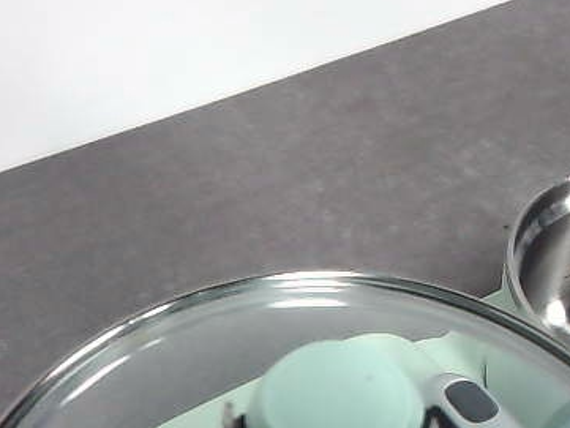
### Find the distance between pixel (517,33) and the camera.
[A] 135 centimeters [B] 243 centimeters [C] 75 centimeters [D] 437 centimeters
[C] 75 centimeters

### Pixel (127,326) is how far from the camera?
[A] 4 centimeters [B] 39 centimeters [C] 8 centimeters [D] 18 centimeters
[D] 18 centimeters

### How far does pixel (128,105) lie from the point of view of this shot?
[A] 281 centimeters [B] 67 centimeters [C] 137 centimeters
[B] 67 centimeters

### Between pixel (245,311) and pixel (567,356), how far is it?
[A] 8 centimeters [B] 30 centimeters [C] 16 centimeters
[A] 8 centimeters

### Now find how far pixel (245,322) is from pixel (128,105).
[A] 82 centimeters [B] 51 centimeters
[B] 51 centimeters

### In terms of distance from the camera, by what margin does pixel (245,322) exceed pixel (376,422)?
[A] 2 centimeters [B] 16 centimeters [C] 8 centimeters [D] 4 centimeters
[C] 8 centimeters

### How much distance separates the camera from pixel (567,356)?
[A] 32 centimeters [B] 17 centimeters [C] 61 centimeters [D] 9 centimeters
[B] 17 centimeters

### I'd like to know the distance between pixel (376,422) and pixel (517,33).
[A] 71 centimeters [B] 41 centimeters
[A] 71 centimeters

